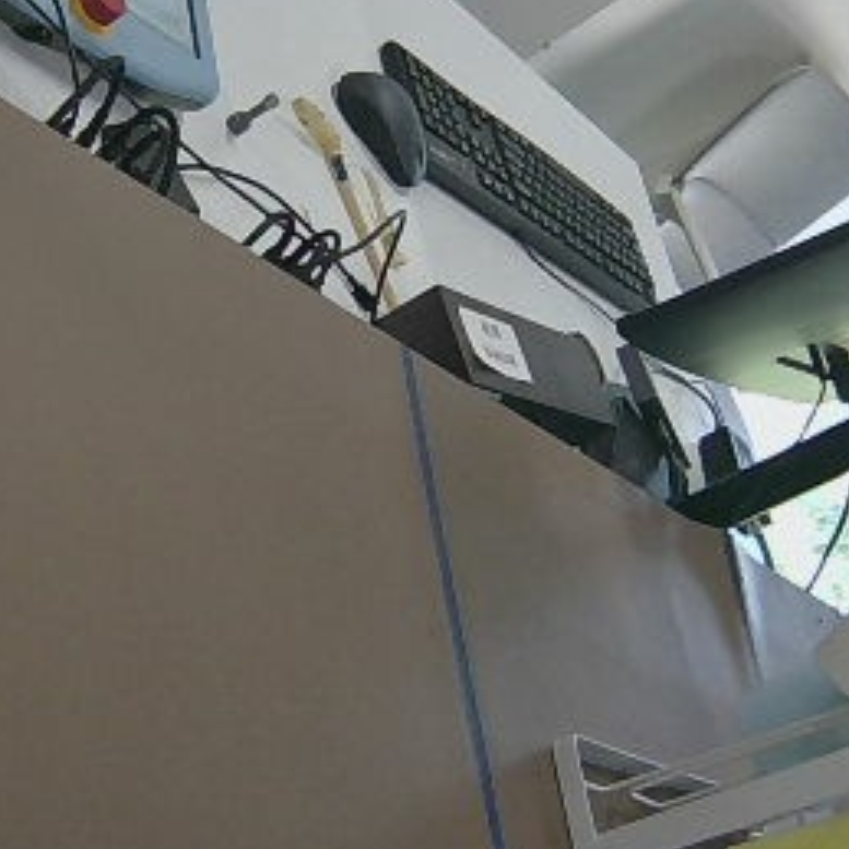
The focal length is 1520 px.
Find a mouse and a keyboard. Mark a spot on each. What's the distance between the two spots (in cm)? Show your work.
Mouse: at (378, 103), depth ≈ 124.6 cm
Keyboard: at (480, 155), depth ≈ 139.5 cm
Gap in the image plane ≈ 10.8 cm
Depth gap = 139.5 − 124.6 = 14.9 cm
Distance = √(gap in the image plane² + depth gap²) = √(10.8² + 14.9²) = 18.4 cm
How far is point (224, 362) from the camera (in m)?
0.750
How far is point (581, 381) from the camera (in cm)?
120.6
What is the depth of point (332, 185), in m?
1.179
